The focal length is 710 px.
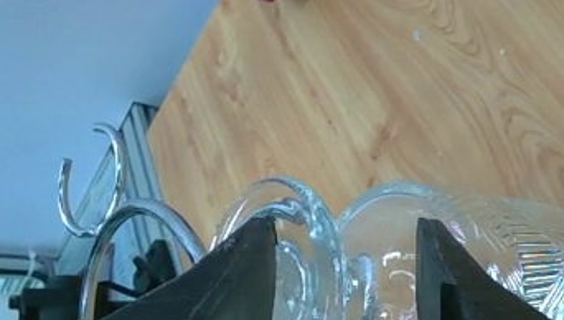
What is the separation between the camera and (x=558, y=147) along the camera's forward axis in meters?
0.383

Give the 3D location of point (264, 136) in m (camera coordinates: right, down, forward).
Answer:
(-0.013, -0.022, 0.647)

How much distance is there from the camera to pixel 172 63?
890 mm

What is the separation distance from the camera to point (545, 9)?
1.330 ft

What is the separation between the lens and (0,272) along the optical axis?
1.021m

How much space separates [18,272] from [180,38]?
418 mm

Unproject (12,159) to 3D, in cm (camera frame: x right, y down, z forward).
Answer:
(-32.7, -0.2, 91.9)

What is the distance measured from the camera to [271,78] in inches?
25.67

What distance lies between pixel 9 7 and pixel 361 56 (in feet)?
1.381

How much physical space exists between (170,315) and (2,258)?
1.006m

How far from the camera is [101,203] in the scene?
942 mm

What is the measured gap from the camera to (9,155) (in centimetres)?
91.5

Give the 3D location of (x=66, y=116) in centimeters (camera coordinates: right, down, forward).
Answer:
(-25.6, -5.4, 89.8)

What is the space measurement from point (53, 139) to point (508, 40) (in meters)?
0.646

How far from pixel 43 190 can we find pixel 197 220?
1.086ft

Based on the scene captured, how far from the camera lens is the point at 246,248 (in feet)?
0.405

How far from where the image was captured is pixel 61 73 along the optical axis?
0.852m

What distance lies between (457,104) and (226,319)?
377 millimetres
